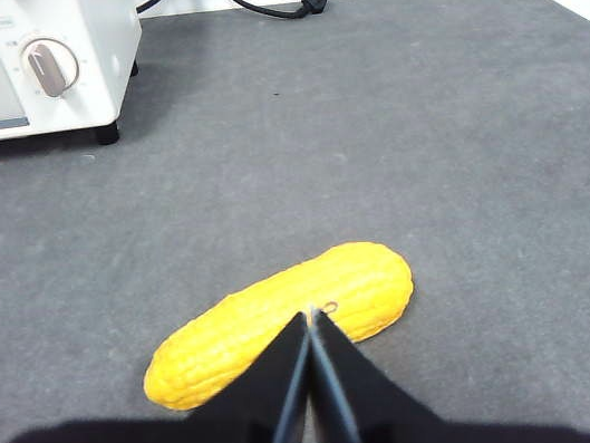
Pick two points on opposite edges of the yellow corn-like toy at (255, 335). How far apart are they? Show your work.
Actual span ~ 13.4 cm
Opposite edges: (144, 386), (408, 266)
Span in the image = sqrt((408 - 144)**2 + (386 - 266)**2) = 290 px
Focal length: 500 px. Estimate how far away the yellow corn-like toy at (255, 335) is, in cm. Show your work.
Depth = focal length * actual span / span in the image = 500 * 13.4 / 290 = 23.1 cm
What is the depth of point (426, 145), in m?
0.400
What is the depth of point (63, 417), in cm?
23.3
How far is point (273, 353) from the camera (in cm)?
10.3
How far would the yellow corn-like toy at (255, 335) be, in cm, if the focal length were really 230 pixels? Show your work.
Depth = focal length * actual span / span in the image = 230 * 13.4 / 290 = 10.6 cm
